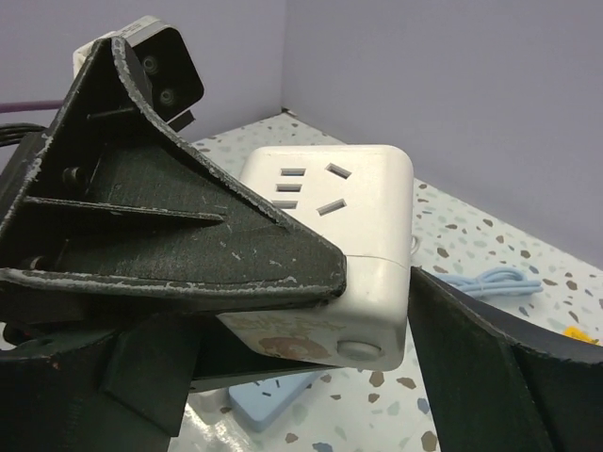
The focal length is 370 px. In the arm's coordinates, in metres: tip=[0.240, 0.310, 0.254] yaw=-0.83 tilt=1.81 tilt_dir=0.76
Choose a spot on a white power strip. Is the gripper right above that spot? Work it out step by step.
White power strip: pixel (349, 192)
Where the gripper would land: (305, 276)
Offset right in the image ≈ 0.009 m
Offset up in the image ≈ -0.017 m (as if seen from straight overhead; perspective puts the point's pixel above the landing spot)
Image right, in the arm's axes = (cos(yaw), sin(yaw)) = (cos(-0.83), sin(-0.83)) = (0.675, -0.738)
Image up, in the arm's axes = (-sin(yaw), cos(yaw)) = (0.738, 0.675)
Move = offset right × image right + offset up × image up = 0.009 × (0.675, -0.738) + (-0.017) × (0.738, 0.675) = (-0.006, -0.018) m
Target = tip + move = (0.240, 0.310) + (-0.006, -0.018) = (0.234, 0.292) m
Distance to move = √((-0.006)² + (-0.018)²) = 0.019 m
Lined up (within 0.02 m)? 0.019 < 0.02, so yes
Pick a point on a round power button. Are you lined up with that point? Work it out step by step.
Round power button: pixel (352, 350)
Where the gripper would land: (305, 276)
Offset right in the image ≈ 0.012 m
Offset up in the image ≈ -0.048 m
Image right, in the arm's axes = (cos(yaw), sin(yaw)) = (cos(-0.83), sin(-0.83)) = (0.675, -0.738)
Image up, in the arm's axes = (-sin(yaw), cos(yaw)) = (0.738, 0.675)
Move = offset right × image right + offset up × image up = 0.012 × (0.675, -0.738) + (-0.048) × (0.738, 0.675) = (-0.027, -0.041) m
Target = tip + move = (0.240, 0.310) + (-0.027, -0.041) = (0.213, 0.269) m
Distance to move = √((-0.027)² + (-0.041)²) = 0.049 m
Lined up (within 0.02 m)? 0.049 ≥ 0.02, so no
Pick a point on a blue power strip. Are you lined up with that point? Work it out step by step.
Blue power strip: pixel (258, 402)
Where the gripper would land: (305, 276)
Offset right in the image ≈ -0.027 m
Offset up in the image ≈ 0.059 m (as if seen from straight overhead; perspective puts the point's pixel below the landing spot)
Image right, in the arm's axes = (cos(yaw), sin(yaw)) = (cos(-0.83), sin(-0.83)) = (0.675, -0.738)
Image up, in the arm's axes = (-sin(yaw), cos(yaw)) = (0.738, 0.675)
Move = offset right × image right + offset up × image up = -0.027 × (0.675, -0.738) + 0.059 × (0.738, 0.675) = (0.025, 0.060) m
Target = tip + move = (0.240, 0.310) + (0.025, 0.060) = (0.265, 0.370) m
Distance to move = √(0.025² + 0.060²) = 0.065 m
Lined up (within 0.02 m)? 0.065 ≥ 0.02, so no
